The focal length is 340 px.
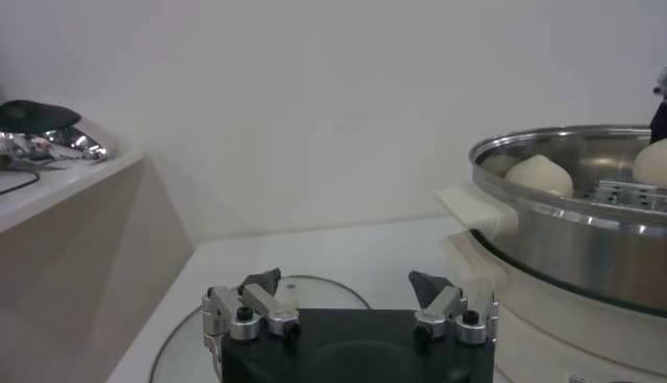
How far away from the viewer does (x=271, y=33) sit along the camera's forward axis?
1.948 ft

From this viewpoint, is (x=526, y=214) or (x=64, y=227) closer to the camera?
(x=526, y=214)

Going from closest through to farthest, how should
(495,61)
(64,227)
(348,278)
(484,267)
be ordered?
(484,267), (348,278), (495,61), (64,227)

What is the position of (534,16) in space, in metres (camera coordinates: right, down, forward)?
(0.338, -0.300, 0.577)

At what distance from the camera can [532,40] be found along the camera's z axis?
0.593 meters

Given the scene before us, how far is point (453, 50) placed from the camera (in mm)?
602

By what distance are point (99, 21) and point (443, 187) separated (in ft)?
2.292

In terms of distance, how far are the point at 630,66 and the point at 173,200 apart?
902mm

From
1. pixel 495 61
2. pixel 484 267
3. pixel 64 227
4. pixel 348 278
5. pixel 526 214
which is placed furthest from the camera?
pixel 64 227

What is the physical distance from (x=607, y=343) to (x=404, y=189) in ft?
1.515

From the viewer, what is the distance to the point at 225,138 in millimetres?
662

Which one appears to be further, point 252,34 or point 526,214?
point 252,34

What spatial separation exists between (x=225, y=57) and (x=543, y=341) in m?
0.615

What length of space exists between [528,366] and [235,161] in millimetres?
570

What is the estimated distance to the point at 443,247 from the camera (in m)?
0.374

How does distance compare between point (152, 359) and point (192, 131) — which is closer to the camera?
point (152, 359)

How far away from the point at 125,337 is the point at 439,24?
3.207ft

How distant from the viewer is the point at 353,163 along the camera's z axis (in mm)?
681

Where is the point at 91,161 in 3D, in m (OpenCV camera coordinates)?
(-0.418, -0.053, 0.582)

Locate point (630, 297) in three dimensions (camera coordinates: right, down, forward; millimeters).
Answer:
(204, 72, 235)

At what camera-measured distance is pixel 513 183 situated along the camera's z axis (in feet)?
0.919

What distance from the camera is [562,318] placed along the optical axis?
27.7 cm

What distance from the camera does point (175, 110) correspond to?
642 mm
